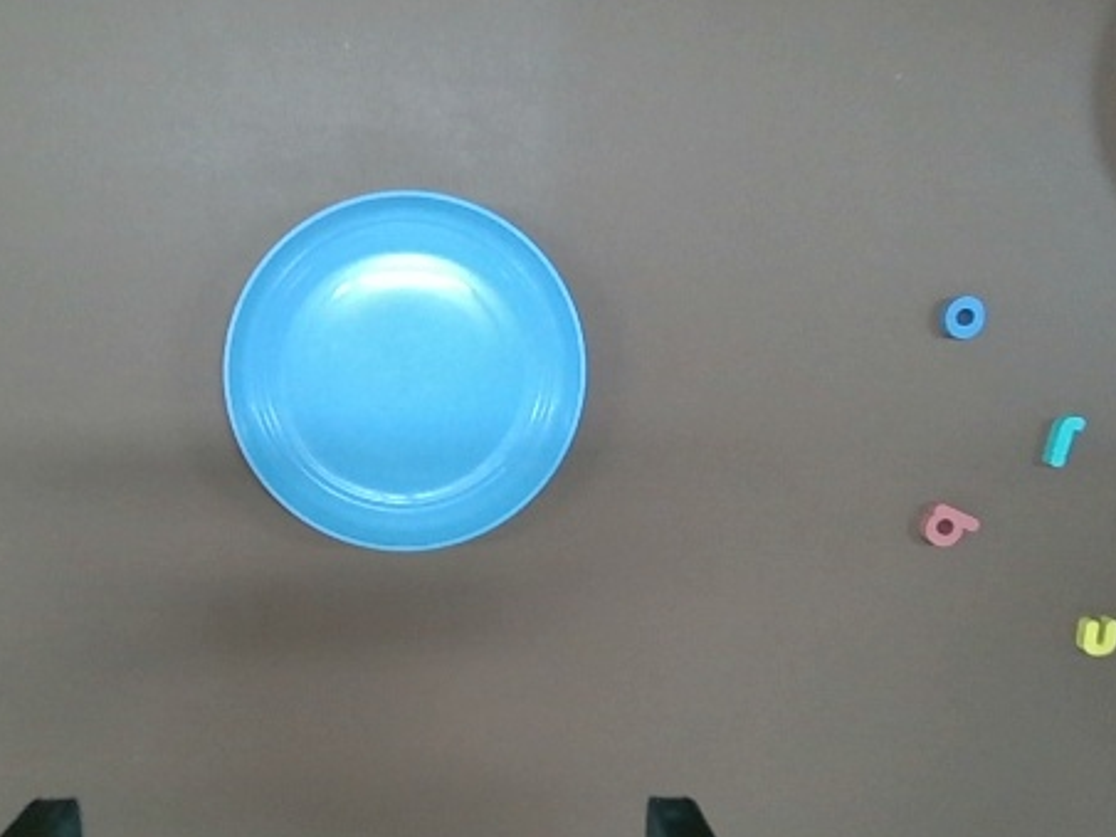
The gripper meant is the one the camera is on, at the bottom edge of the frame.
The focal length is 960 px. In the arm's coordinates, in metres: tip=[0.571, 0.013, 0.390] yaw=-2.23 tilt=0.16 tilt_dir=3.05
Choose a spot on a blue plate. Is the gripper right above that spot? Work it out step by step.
Blue plate: at (406, 341)
Going straight down, the gripper lands at: (349, 417)
Offset right in the picture ≈ 0.033 m
Offset up in the picture ≈ 0.042 m
Picture right, in the arm's axes = (cos(yaw), sin(yaw)) = (cos(-2.23), sin(-2.23)) = (-0.612, -0.790)
Picture up, in the arm's axes = (-sin(yaw), cos(yaw)) = (0.790, -0.612)
Move = offset right × picture right + offset up × picture up = 0.033 × (-0.612, -0.790) + 0.042 × (0.790, -0.612) = (0.013, -0.052) m
Target = tip + move = (0.571, 0.013) + (0.013, -0.052) = (0.584, -0.039) m
Distance to move = √(0.013² + (-0.052)²) = 0.054 m
Lined up (within 0.02 m)? 0.054 ≥ 0.02, so no
